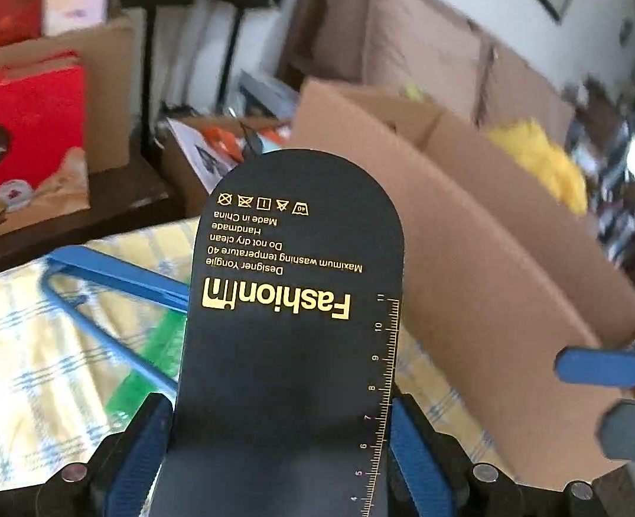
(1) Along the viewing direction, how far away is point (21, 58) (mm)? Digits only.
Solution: 308
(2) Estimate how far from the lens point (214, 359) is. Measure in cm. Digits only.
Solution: 10.8
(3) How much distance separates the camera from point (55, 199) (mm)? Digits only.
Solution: 426
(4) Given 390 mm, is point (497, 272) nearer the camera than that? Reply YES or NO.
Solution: YES
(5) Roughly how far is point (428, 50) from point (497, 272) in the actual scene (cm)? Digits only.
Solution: 89.5
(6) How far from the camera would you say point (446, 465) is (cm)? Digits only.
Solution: 7.5
